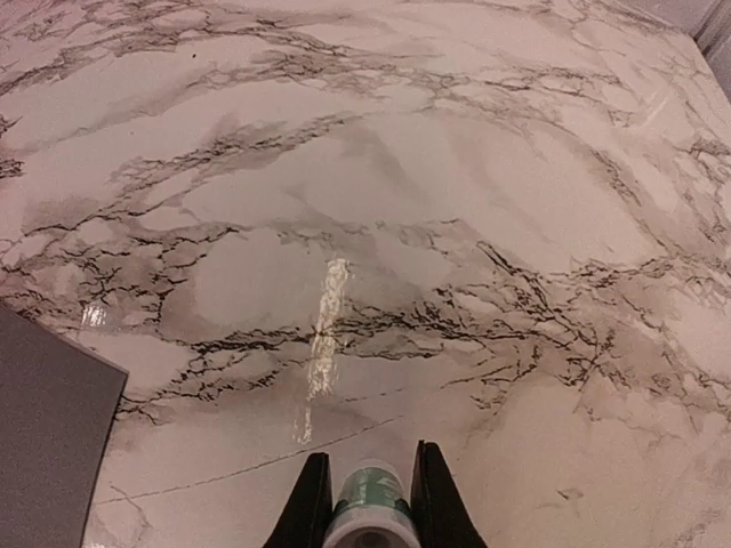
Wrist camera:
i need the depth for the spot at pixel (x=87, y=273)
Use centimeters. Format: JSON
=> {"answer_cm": 15.1}
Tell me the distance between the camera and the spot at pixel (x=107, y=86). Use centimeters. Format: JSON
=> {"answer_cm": 19.3}
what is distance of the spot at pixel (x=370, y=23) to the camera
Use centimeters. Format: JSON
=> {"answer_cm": 21.9}
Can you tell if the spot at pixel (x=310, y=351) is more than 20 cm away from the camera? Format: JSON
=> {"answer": false}
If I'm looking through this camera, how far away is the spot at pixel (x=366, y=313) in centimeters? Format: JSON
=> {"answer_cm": 15.2}
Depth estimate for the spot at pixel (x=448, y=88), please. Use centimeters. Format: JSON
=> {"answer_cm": 20.0}
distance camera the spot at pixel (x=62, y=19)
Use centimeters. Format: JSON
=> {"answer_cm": 22.7}
